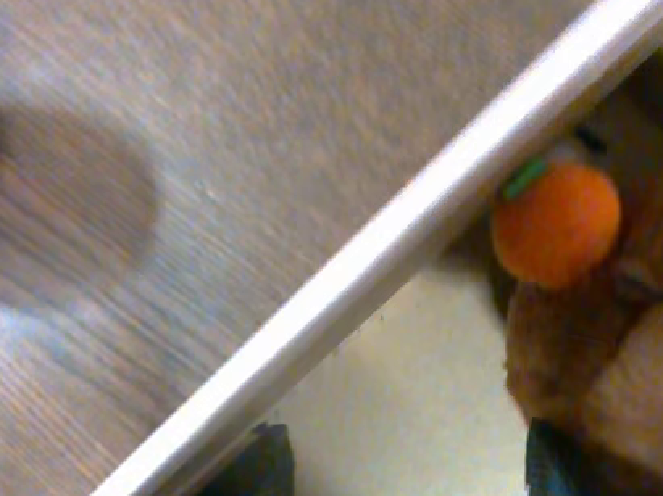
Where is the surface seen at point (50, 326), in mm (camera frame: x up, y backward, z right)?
(-23, -164, -82)

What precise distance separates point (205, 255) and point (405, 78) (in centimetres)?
7.6

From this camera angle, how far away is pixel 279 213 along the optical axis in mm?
152

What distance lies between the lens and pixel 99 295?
16.1 centimetres

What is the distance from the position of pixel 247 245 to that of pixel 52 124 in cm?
7.0

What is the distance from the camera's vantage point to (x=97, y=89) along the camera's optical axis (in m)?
0.165

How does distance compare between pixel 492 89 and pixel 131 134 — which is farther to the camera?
pixel 131 134

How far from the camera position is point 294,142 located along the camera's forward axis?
15.2cm

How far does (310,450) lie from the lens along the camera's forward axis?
0.152 m

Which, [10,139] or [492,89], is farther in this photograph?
[10,139]

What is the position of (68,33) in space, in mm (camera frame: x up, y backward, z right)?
(64, -168, -78)

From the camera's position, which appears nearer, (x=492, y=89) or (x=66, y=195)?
(x=492, y=89)

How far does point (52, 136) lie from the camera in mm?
167

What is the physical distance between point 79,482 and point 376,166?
0.414 feet

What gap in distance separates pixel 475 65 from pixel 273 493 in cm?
11.9

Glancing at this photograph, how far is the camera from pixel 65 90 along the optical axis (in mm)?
167

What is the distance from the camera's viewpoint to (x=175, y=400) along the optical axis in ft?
0.510

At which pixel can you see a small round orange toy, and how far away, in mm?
(557, 221), 113 mm
